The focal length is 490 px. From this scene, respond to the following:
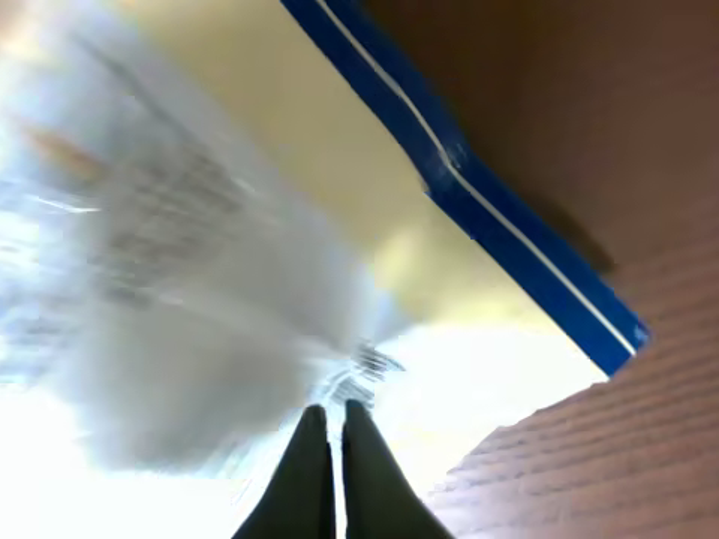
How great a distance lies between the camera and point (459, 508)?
140 mm

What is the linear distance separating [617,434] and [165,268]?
0.126 meters

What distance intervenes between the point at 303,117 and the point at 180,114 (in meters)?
0.027

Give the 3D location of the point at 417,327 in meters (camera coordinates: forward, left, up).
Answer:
(0.120, -0.014, -0.014)

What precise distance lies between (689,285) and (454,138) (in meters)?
0.069

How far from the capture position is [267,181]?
0.110 metres

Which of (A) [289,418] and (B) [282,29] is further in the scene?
(A) [289,418]

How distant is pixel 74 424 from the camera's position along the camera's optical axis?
0.422 ft

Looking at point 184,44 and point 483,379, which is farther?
point 483,379

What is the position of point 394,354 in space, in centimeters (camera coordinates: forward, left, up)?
(12.2, -0.9, -2.1)

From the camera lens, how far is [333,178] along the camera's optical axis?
11.1 cm

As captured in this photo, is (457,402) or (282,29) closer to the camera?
(282,29)

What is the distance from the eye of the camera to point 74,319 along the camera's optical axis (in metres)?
0.119

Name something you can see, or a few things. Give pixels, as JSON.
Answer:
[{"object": "blurred white film", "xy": [147, 270]}]

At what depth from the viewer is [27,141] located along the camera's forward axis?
0.105 m

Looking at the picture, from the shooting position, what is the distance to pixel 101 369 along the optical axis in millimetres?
124

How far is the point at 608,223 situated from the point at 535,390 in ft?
0.147

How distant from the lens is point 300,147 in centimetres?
10.8
